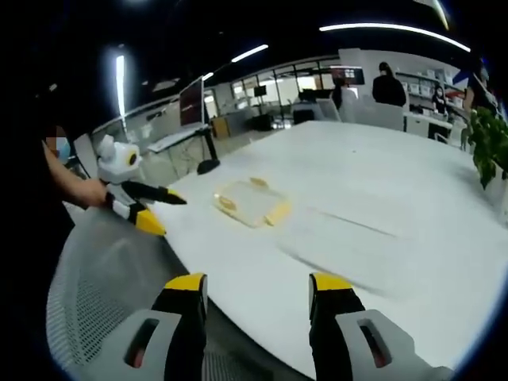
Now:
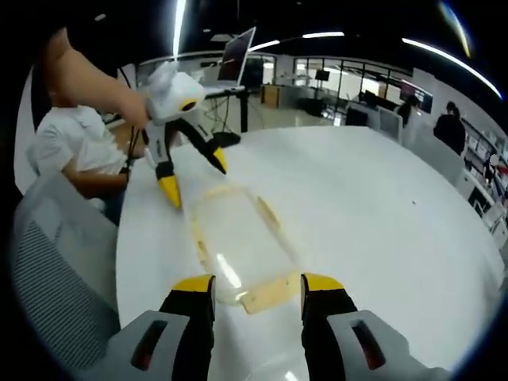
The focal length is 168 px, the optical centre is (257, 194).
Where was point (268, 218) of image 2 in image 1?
[260, 190]
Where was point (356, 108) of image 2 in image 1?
[300, 108]
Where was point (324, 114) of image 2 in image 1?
[273, 126]
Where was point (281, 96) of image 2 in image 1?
[230, 124]
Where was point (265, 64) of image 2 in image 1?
[205, 99]
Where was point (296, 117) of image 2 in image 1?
[249, 137]
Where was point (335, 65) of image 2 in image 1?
[268, 77]
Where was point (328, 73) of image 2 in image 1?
[264, 87]
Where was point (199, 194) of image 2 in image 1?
[212, 196]
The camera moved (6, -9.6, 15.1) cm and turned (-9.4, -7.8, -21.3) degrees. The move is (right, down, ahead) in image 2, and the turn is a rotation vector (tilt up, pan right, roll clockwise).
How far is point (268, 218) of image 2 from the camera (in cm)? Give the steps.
Same point in image 1: (260, 190)
Lens distortion: small
Without the rotation = (260, 190) rotated by (9.4, 7.8, 21.3) degrees = (289, 168)
Shift in y = 168 − 218 = -50 px
Pixels from centre = 168 − 194 = -26 px
Depth = (focal length × move down − pixels from centre × move ahead) / shift = (168 × (-9.6) − (-26) × 15.1) / (-50) = (-1612.8 − (-392.6)) / (-50) = -1220.2 / (-50) = 24.4 cm
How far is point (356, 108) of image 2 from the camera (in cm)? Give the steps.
Same point in image 1: (300, 108)
Lens distortion: too large to triangulate
Estimated depth ≈ 312.6 cm
